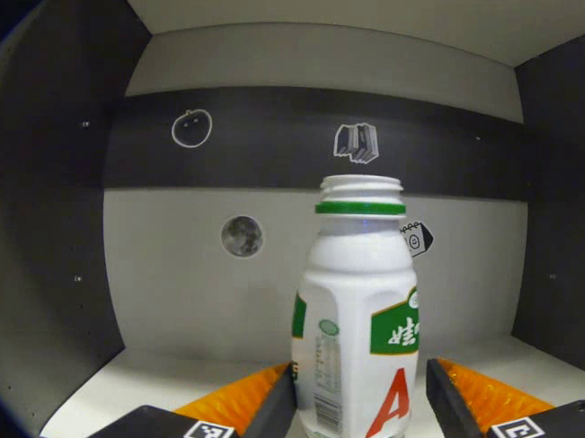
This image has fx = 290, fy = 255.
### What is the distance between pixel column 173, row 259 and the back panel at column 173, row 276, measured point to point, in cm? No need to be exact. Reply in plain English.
Straight line: 2 centimetres.

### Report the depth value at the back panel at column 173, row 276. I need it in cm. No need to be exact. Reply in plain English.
Looks like 27 centimetres.

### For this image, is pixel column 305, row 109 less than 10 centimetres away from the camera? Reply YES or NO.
NO

